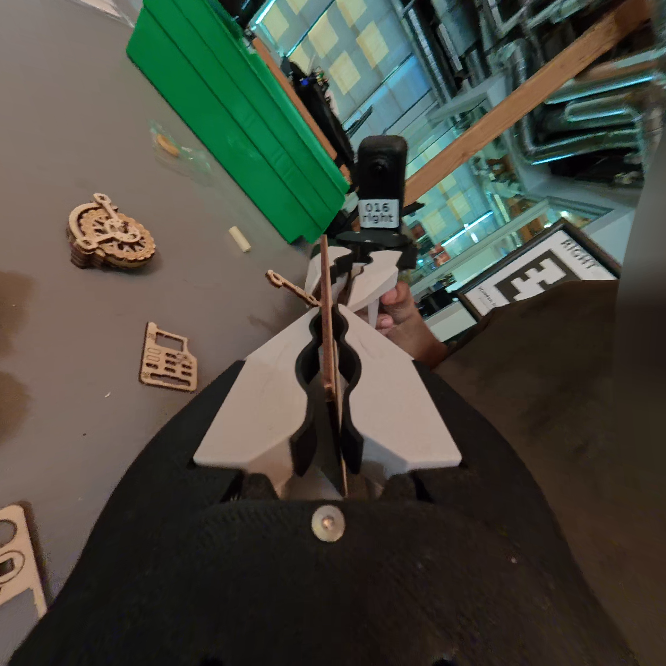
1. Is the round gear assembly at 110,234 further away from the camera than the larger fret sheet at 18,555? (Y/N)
Y
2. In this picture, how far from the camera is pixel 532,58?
Around 2842 mm.
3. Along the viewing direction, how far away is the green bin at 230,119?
Estimated at 325 mm.
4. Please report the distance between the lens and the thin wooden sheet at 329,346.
99 mm.
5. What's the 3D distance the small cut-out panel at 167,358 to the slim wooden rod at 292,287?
Roughly 82 mm.
